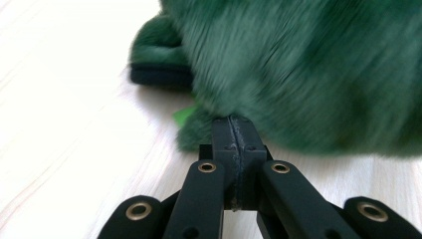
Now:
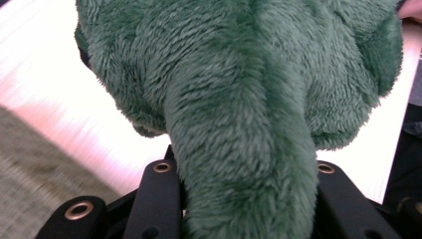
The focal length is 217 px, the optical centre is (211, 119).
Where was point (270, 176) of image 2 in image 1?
out of view
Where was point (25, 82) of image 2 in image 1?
out of view
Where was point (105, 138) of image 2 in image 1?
out of view
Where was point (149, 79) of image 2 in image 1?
moved
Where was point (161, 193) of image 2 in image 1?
on the gripper
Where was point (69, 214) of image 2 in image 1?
on the gripper
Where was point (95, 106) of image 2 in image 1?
out of view
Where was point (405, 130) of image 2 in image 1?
out of view
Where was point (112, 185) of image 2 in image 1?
out of view
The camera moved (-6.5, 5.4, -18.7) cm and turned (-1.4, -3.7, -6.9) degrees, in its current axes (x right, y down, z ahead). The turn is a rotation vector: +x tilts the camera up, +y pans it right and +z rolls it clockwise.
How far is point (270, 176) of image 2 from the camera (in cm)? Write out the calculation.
Same point in image 1: out of view, so can't triangulate
Depth ≈ 6.0 cm
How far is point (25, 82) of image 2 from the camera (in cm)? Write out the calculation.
Same point in image 1: out of view, so can't triangulate
Depth ≈ 29.0 cm
